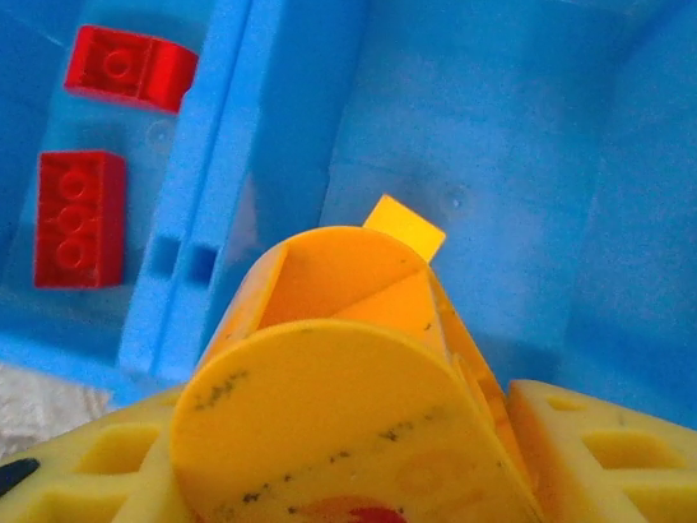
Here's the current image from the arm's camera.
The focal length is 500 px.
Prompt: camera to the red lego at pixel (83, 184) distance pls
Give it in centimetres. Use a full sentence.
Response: The red lego at pixel (83, 184) is at a depth of 24.0 centimetres.

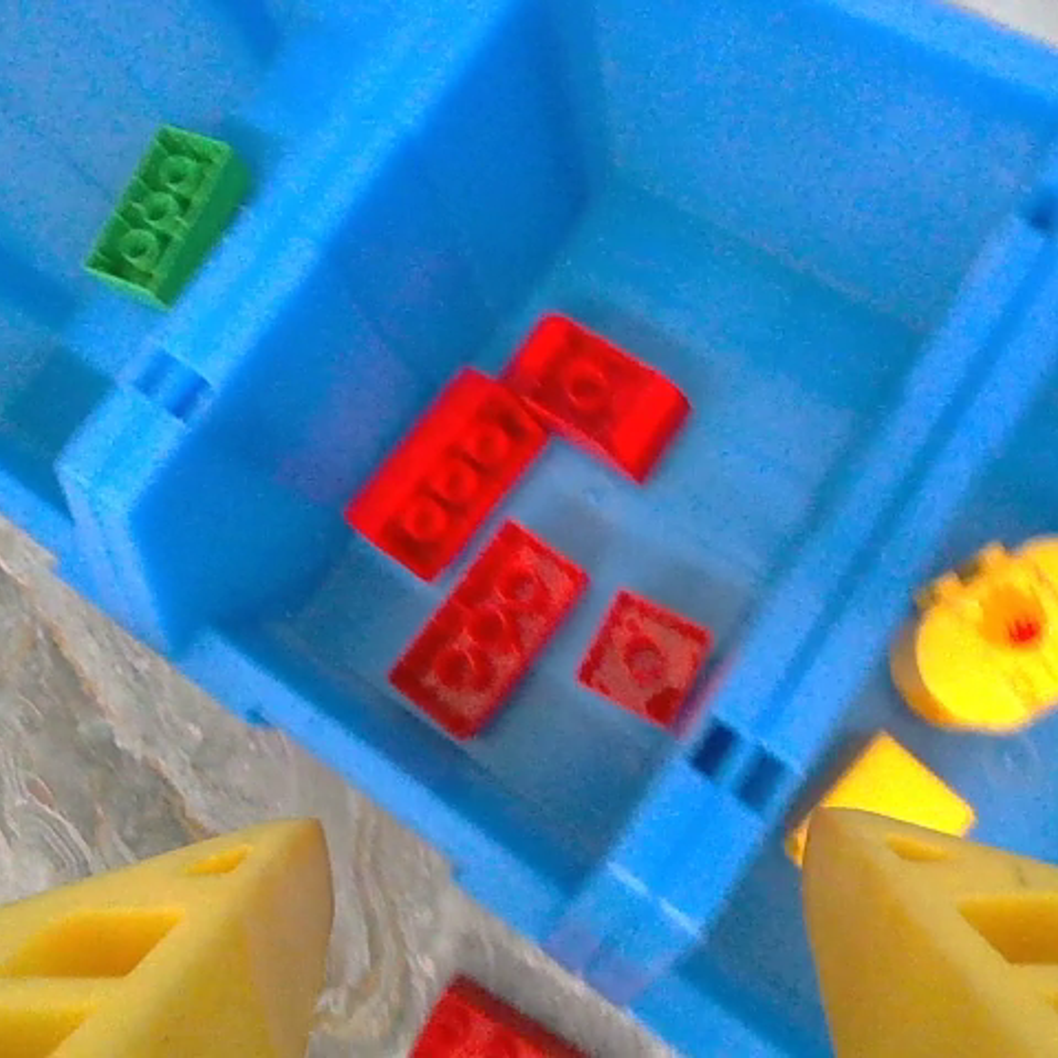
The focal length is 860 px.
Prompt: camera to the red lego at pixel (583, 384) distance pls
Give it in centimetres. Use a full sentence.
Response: The red lego at pixel (583, 384) is at a depth of 28.2 centimetres.

